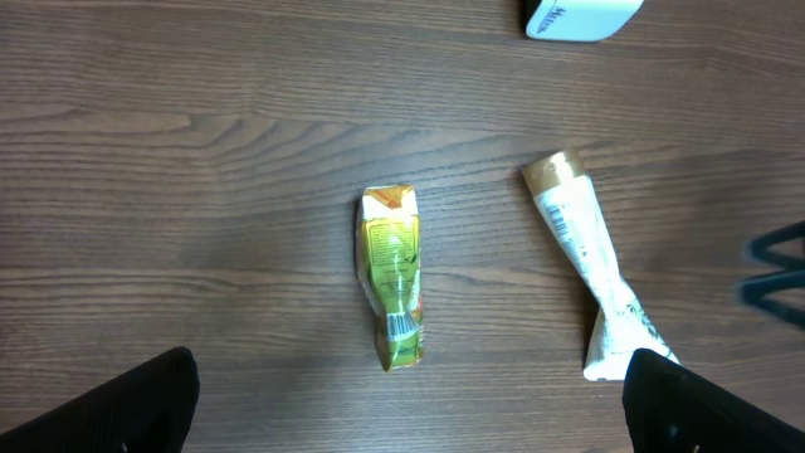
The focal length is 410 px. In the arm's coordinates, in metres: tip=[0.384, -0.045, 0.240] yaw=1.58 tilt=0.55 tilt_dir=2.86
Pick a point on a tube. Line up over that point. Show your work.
Tube: at (557, 180)
Spot straight below the gripper: (353, 288)
Offset right in the image ≈ 0.157 m
Offset up in the image ≈ 0.088 m
Image right, in the arm's axes = (cos(yaw), sin(yaw)) = (cos(1.58), sin(1.58)) = (-0.009, 1.000)
Image up, in the arm's axes = (-sin(yaw), cos(yaw)) = (-1.000, -0.009)
Move = offset right × image right + offset up × image up = 0.157 × (-0.009, 1.000) + 0.088 × (-1.000, -0.009) = (-0.089, 0.156) m
Goal = tip + move = (0.384, -0.045) + (-0.089, 0.156) = (0.295, 0.111) m
Length of the move = √((-0.089)² + 0.156²) = 0.180 m
Already lined up (within 0.02 m)? 0.180 ≥ 0.02, so no
